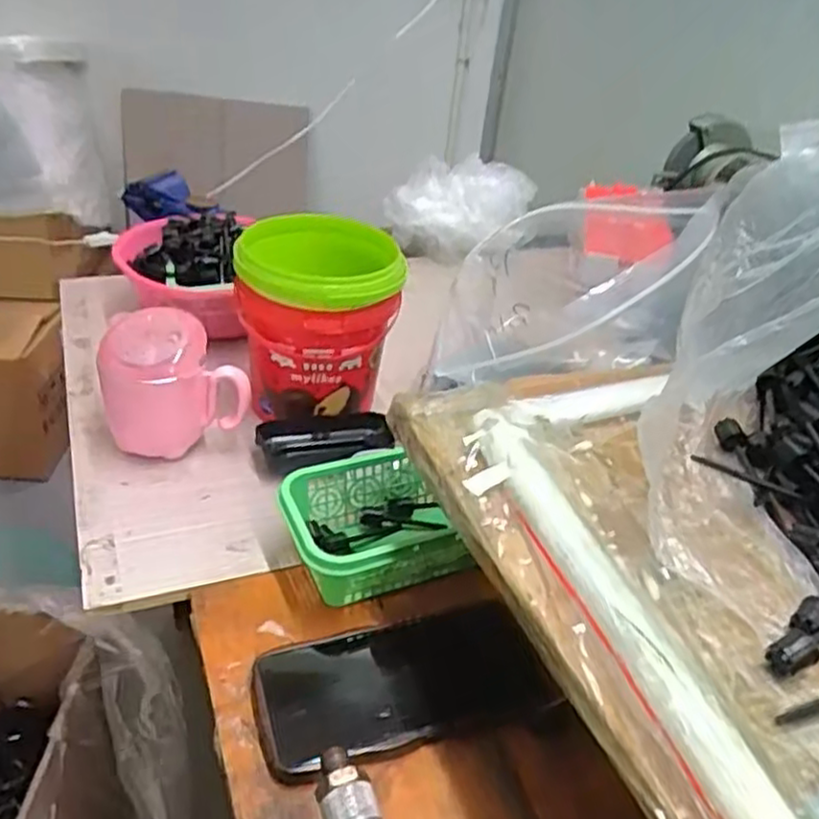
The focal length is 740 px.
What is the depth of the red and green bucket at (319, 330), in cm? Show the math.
Endpoints: (319, 214), (319, 416)
Real size: about 17.1 cm
Apparent size = 416 - 214 = 202 px
Distance = focal length * real size / apparent size = 740 * 17.1 / 202 = 62.6 cm
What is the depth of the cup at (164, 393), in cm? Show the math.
Endpoints: (99, 383), (250, 383)
Real size: about 11.9 cm
Apparent size = 250 - 99 = 151 px
Distance = focal length * real size / apparent size = 740 * 11.9 / 151 = 58.3 cm
